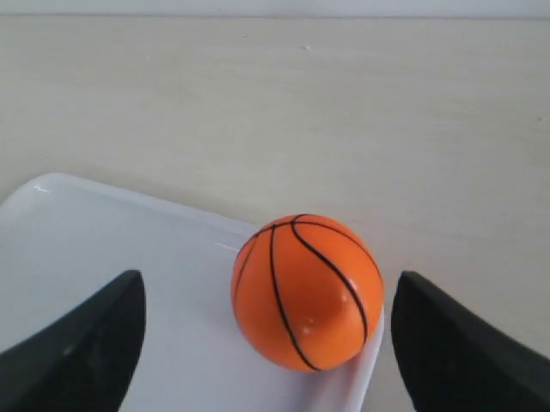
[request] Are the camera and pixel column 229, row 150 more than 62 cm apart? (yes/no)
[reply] No
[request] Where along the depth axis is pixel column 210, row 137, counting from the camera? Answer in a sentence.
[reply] The estimated depth of pixel column 210, row 137 from the camera is 29.2 cm.
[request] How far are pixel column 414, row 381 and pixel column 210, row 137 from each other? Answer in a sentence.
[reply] The Euclidean distance from pixel column 414, row 381 to pixel column 210, row 137 measures 21.9 cm.
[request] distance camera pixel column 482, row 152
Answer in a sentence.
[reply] The depth at pixel column 482, row 152 is 22.2 cm.
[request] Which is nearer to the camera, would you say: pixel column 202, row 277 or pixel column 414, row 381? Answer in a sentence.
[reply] Of pixel column 202, row 277 and pixel column 414, row 381, the one in front from the camera's view is pixel column 414, row 381.
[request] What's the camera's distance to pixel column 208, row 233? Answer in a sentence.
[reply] The z-distance from the camera to pixel column 208, row 233 is 23.8 cm.
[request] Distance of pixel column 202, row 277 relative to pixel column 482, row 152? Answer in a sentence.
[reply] The segment joining pixel column 482, row 152 and pixel column 202, row 277 has a length of 16.0 cm.
